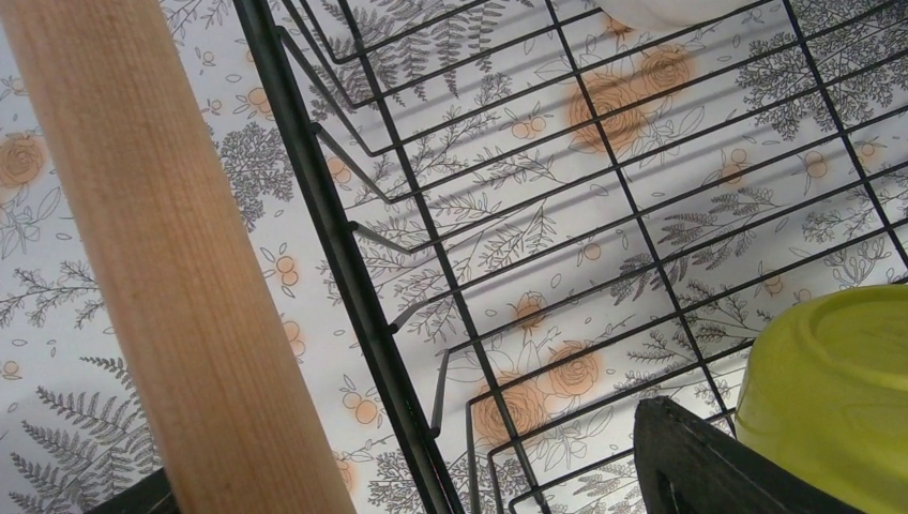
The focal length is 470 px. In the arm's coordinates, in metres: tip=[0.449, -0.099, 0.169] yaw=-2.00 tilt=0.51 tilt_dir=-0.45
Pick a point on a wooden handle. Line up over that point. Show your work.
Wooden handle: at (247, 457)
Where the gripper would land: (463, 340)
Offset right in the picture ≈ -0.026 m
Offset up in the picture ≈ 0.008 m, ignoring height (the point only appears below the landing spot because of the viewpoint)
Picture right, in the arm's axes = (cos(yaw), sin(yaw)) = (cos(-2.00), sin(-2.00)) = (-0.416, -0.909)
Picture up, in the arm's axes = (-sin(yaw), cos(yaw)) = (0.909, -0.416)
Move = offset right × picture right + offset up × picture up = -0.026 × (-0.416, -0.909) + 0.008 × (0.909, -0.416) = (0.018, 0.020) m
Goal = tip + move = (0.449, -0.099) + (0.018, 0.020) = (0.467, -0.079) m
Length of the move = √(0.018² + 0.020²) = 0.027 m
Lined up before moving (within 0.02 m)? 0.027 ≥ 0.02, so no
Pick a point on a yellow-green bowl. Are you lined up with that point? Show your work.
Yellow-green bowl: at (821, 418)
Where the gripper would land: (463, 340)
Offset right in the picture ≈ 0.124 m
Offset up in the picture ≈ -0.019 m
Picture right, in the arm's axes = (cos(yaw), sin(yaw)) = (cos(-2.00), sin(-2.00)) = (-0.416, -0.909)
Picture up, in the arm's axes = (-sin(yaw), cos(yaw)) = (0.909, -0.416)
Move = offset right × picture right + offset up × picture up = 0.124 × (-0.416, -0.909) + (-0.019) × (0.909, -0.416) = (-0.069, -0.105) m
Goal = tip + move = (0.449, -0.099) + (-0.069, -0.105) = (0.380, -0.204) m
Length of the move = √((-0.069)² + (-0.105)²) = 0.126 m
Lined up (within 0.02 m)? 0.126 ≥ 0.02, so no
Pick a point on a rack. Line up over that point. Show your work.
Rack: at (326, 53)
Where the gripper would land: (463, 340)
Offset right in the picture ≈ -0.074 m
Offset up in the picture ≈ 0.162 m
Picture right, in the arm's axes = (cos(yaw), sin(yaw)) = (cos(-2.00), sin(-2.00)) = (-0.416, -0.909)
Picture up, in the arm's axes = (-sin(yaw), cos(yaw)) = (0.909, -0.416)
Move = offset right × picture right + offset up × picture up = -0.074 × (-0.416, -0.909) + 0.162 × (0.909, -0.416) = (0.178, 0.000) m
Goal = tip + move = (0.449, -0.099) + (0.178, 0.000) = (0.627, -0.099) m
Length of the move = √(0.178² + 0.000²) = 0.178 m
Lined up before moving (within 0.02 m)? 0.178 ≥ 0.02, so no
